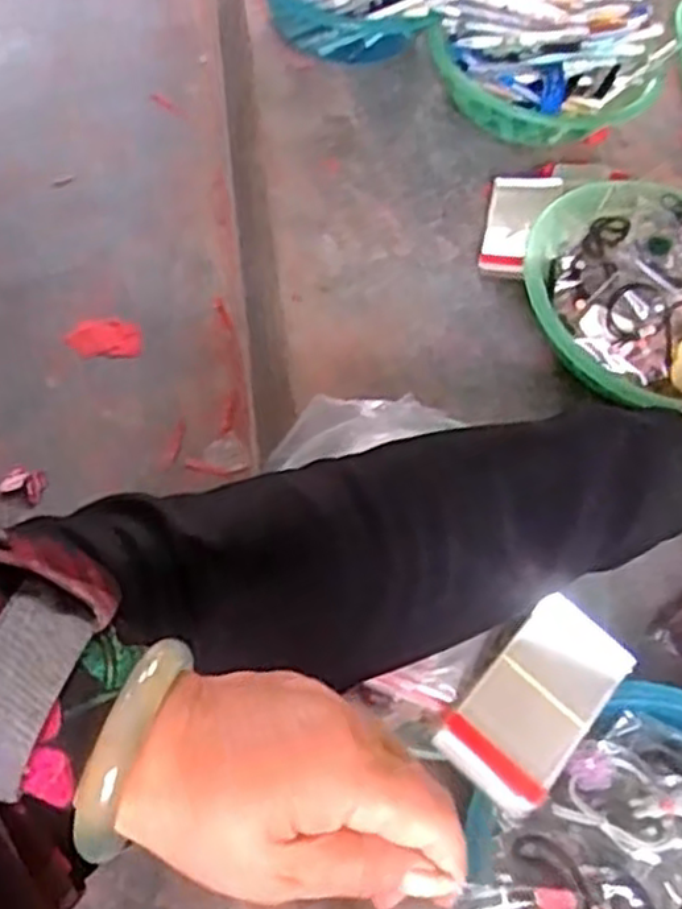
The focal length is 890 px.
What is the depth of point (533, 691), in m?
0.527
